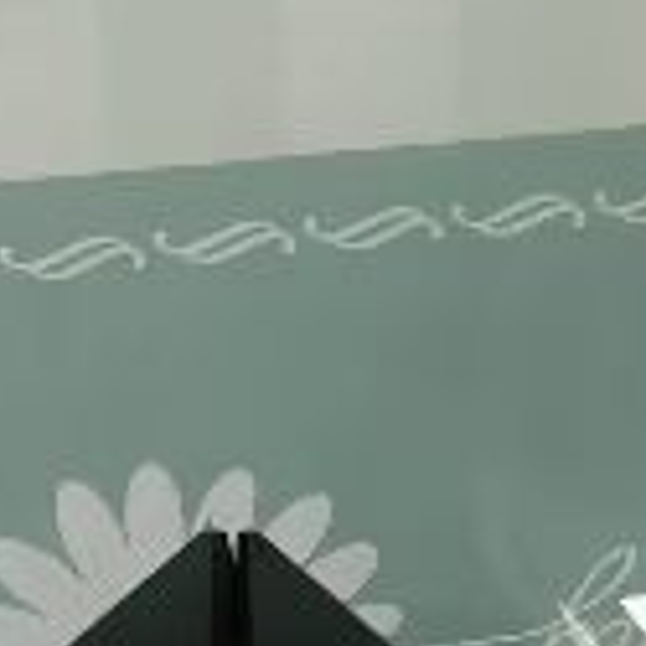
[request] Give me the depth of the spot at (85, 312).
1) 29 cm
2) 137 cm
3) 13 cm
4) 63 cm
[reply] 1
[request] Less than 14 cm from the camera: is that where the spot at (167, 369) is?
1) Yes
2) No
[reply] 2
[request] what is distance between the spot at (85, 312) and the spot at (385, 250)
1) 2 cm
2) 4 cm
3) 7 cm
4) 14 cm
[reply] 3
[request] What is the distance between the camera and the spot at (343, 229)?
1) 29 cm
2) 15 cm
[reply] 1
